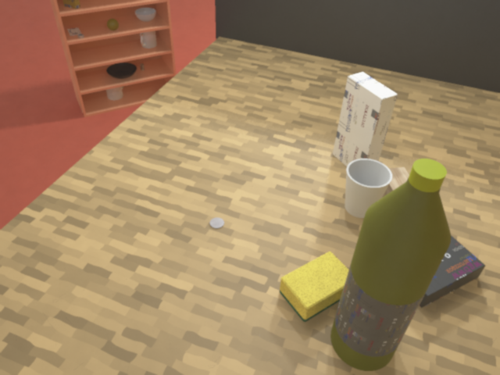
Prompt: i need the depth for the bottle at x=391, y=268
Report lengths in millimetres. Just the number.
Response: 440

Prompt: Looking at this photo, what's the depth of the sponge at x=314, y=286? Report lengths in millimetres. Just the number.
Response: 633

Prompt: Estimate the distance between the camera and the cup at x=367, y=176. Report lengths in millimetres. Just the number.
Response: 798

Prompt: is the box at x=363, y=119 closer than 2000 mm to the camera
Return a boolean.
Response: true

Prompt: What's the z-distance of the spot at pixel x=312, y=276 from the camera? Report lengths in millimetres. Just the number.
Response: 645

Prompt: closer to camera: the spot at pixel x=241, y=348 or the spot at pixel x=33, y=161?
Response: spot at pixel x=241, y=348

